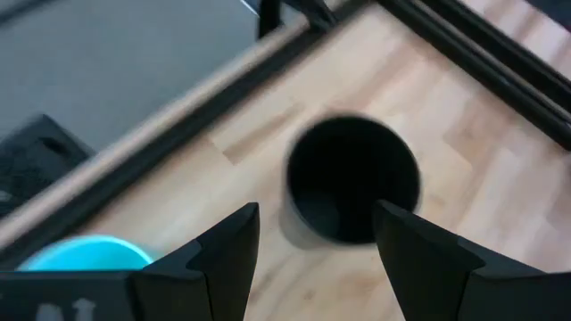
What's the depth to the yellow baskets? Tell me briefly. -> No yellow baskets in view, so I can't say.
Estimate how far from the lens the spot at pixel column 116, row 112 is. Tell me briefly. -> I'd estimate 1165 mm.
